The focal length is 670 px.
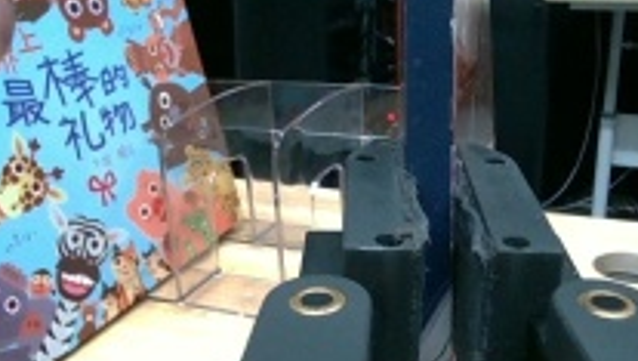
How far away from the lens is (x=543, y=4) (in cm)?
154.6

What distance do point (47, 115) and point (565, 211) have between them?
1855 millimetres

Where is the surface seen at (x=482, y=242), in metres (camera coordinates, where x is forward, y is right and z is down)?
(0.079, 0.020, 0.007)

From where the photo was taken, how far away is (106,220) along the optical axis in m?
0.445

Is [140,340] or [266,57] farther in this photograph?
[266,57]

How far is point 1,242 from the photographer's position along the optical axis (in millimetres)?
379

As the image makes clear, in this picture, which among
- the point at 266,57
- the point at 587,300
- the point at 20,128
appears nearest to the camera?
the point at 587,300

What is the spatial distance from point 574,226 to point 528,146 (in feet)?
3.931

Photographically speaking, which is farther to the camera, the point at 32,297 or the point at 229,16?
the point at 229,16

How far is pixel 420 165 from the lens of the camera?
8.7 centimetres

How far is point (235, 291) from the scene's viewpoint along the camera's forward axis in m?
0.468

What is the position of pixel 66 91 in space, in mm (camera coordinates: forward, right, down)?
(423, -154, -55)

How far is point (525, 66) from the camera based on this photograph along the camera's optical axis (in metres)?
1.631

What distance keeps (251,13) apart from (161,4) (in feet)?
4.040

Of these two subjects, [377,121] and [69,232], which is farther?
[377,121]

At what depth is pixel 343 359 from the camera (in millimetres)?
61

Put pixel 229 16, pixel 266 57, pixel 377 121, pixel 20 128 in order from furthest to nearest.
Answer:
pixel 266 57, pixel 229 16, pixel 377 121, pixel 20 128

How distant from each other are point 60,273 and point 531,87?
4.678 ft

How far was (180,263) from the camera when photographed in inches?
18.03

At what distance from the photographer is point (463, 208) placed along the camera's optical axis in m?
0.087

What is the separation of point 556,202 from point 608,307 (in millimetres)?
2054

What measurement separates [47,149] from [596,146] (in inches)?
70.52

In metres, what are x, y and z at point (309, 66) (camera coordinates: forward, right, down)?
(1.683, -0.019, -0.286)
